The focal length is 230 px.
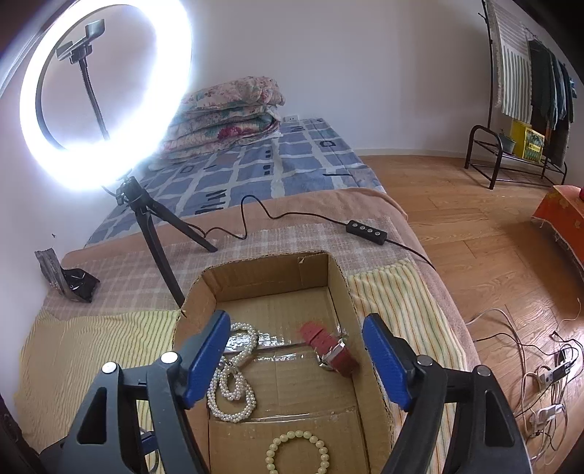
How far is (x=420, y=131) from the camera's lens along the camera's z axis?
4.262 ft

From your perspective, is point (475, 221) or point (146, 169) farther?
point (146, 169)

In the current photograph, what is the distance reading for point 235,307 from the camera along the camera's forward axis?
11.11 inches

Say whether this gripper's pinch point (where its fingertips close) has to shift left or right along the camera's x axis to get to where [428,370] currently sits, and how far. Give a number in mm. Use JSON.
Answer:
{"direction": "right", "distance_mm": 49}

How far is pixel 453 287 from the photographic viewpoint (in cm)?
61.1

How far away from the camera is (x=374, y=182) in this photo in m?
0.517

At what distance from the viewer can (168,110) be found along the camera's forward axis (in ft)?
0.541

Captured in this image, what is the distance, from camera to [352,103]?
1203mm

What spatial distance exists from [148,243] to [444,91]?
75.05 inches

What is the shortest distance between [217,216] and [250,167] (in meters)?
0.314

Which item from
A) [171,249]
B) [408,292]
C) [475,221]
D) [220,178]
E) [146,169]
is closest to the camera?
[408,292]

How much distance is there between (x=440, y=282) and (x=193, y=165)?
953 mm

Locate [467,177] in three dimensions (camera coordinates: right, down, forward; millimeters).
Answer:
(1181, -519, 1133)

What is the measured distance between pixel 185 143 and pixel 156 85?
897 millimetres

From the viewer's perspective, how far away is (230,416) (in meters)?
0.174

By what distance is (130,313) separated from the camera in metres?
0.287

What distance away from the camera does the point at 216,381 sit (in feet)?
0.675

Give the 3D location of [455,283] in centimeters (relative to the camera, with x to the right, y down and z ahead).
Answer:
(55.2, 10.3, 62.2)

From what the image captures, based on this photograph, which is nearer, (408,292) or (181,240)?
(408,292)

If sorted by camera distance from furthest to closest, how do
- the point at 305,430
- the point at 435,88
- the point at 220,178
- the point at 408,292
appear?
the point at 435,88 → the point at 220,178 → the point at 408,292 → the point at 305,430

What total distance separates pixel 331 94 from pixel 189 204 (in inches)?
46.96

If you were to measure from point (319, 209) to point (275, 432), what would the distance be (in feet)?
1.227

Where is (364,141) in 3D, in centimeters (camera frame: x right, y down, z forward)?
(49.8, -79.4, 139.0)

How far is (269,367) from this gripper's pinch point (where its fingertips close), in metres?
0.127

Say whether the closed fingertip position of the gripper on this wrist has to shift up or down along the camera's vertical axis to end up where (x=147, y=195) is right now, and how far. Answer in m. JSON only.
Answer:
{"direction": "up", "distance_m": 0.116}

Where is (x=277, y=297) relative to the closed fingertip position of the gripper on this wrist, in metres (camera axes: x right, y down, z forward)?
(-0.023, 0.021, 0.156)

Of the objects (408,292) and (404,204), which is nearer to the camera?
(408,292)
